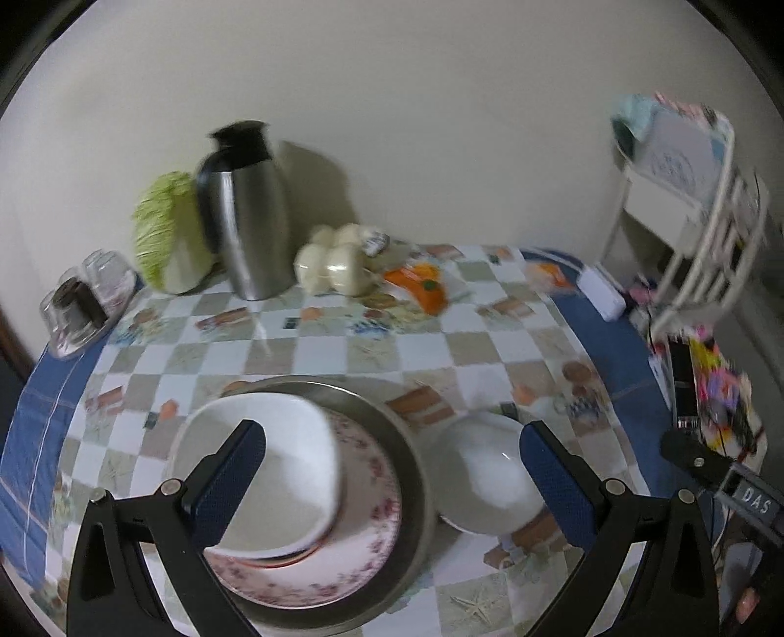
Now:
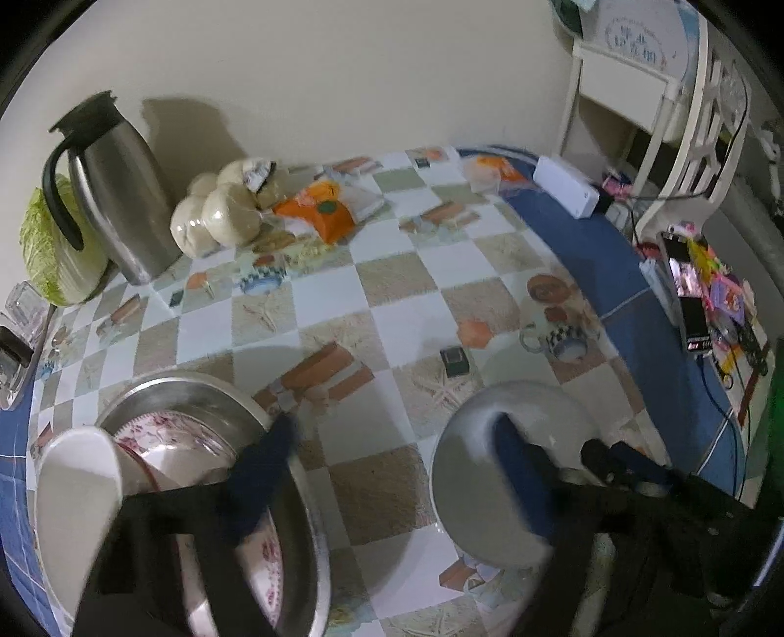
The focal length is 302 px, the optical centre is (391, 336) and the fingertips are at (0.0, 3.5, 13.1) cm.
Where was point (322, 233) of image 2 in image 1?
[422, 304]
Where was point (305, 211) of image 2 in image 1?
[411, 283]
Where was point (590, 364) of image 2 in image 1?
[599, 427]
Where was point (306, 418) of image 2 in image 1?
[405, 433]
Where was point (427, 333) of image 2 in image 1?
[492, 390]
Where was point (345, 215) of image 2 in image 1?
[441, 294]
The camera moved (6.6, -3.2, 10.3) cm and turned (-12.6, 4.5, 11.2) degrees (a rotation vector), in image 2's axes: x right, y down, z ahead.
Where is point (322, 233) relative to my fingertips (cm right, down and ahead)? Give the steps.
In image 1: (422, 304)
Lens distortion: too large to triangulate
Depth ≈ 29.9 cm
Right of the camera ≈ -7.3 cm
Down from the camera ≈ -10.8 cm
From the fingertips = (right, down, depth) − fingertips = (-7.3, -10.8, 29.9) − (0.0, 3.5, 13.1) = (-7.3, -14.3, 16.8) cm
Between the fingers? no
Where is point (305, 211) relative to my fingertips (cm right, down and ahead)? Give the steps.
In image 1: (411, 283)
Lens distortion: too large to triangulate
Depth ≈ 30.1 cm
Right of the camera ≈ -9.4 cm
Down from the camera ≈ -13.7 cm
From the fingertips = (right, down, depth) − fingertips = (-9.4, -13.7, 30.1) − (0.0, 3.5, 13.1) = (-9.4, -17.2, 17.0) cm
Between the fingers? no
